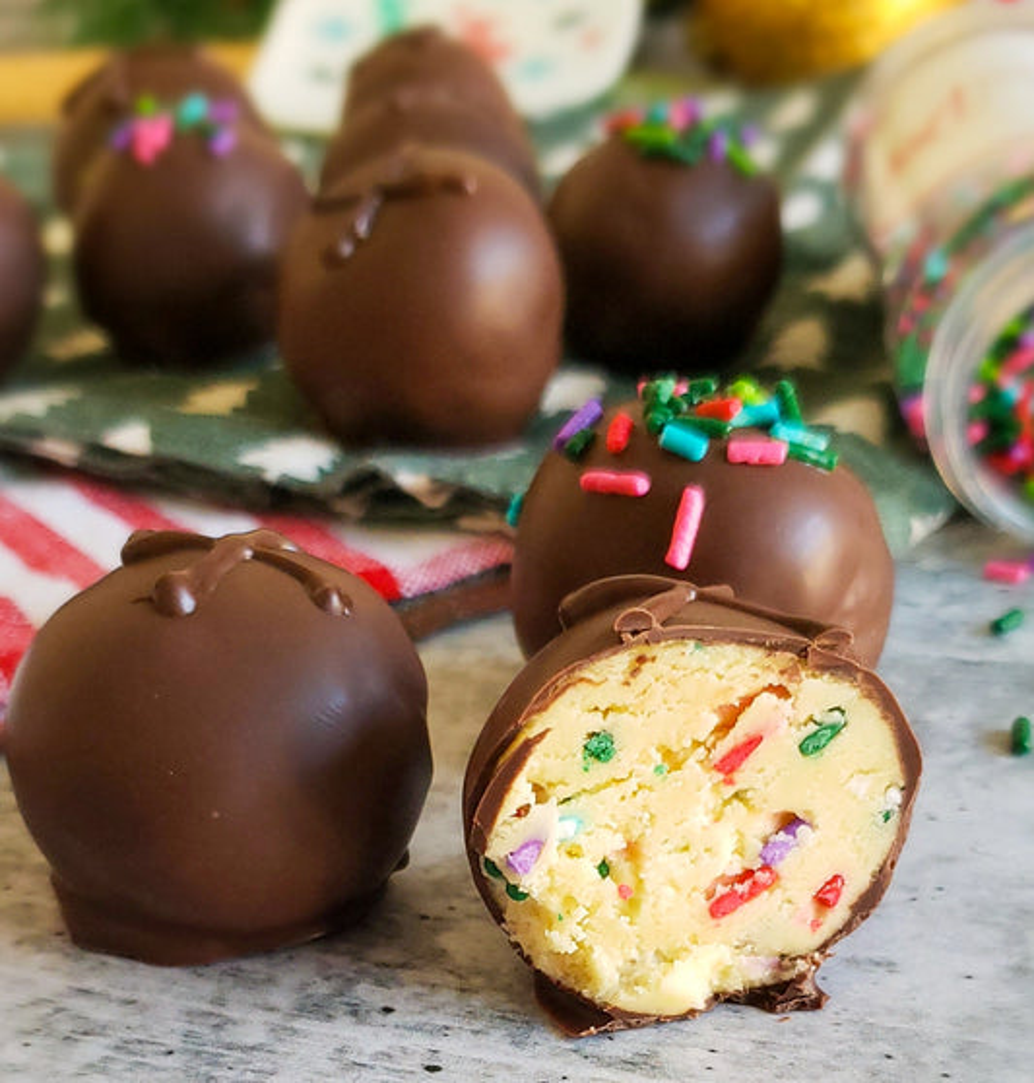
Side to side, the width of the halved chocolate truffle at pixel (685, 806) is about 0.032 m.
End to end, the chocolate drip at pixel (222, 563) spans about 0.017 m.
